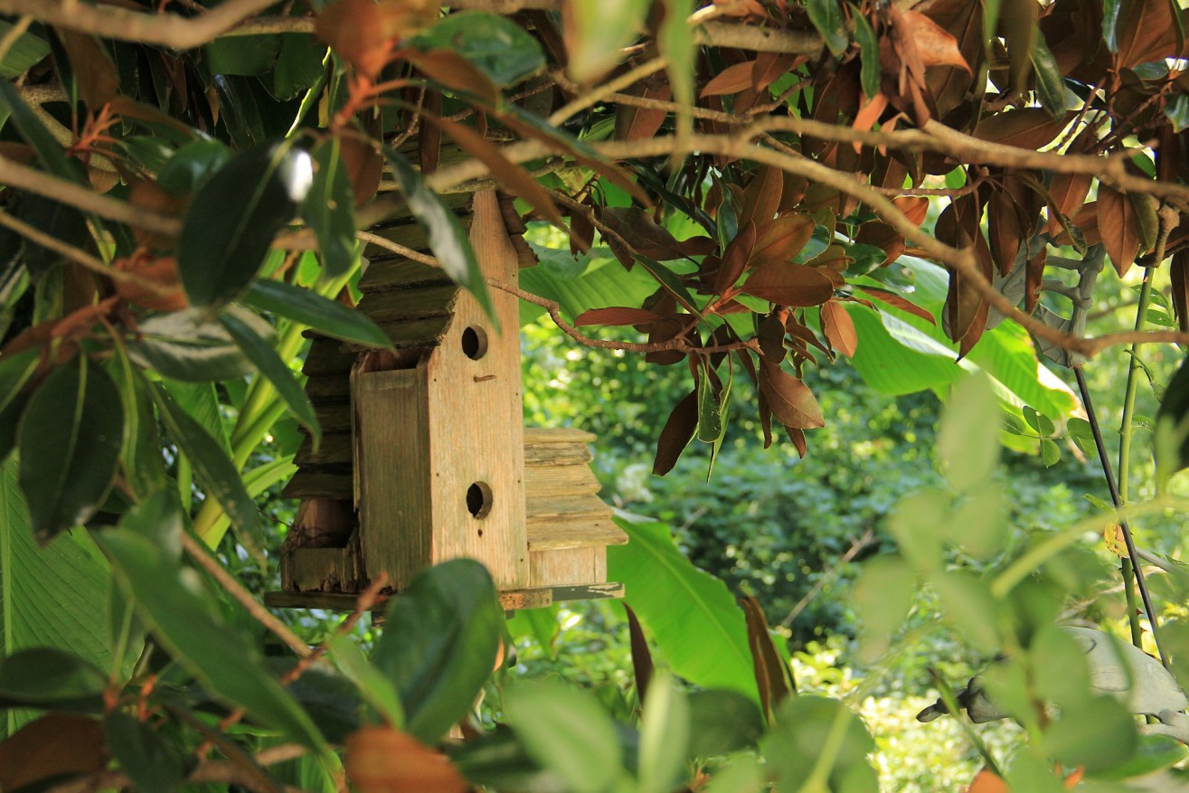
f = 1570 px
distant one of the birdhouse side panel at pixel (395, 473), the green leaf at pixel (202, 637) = birdhouse side panel
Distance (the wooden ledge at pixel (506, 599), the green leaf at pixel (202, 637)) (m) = 0.84
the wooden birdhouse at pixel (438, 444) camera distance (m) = 1.62
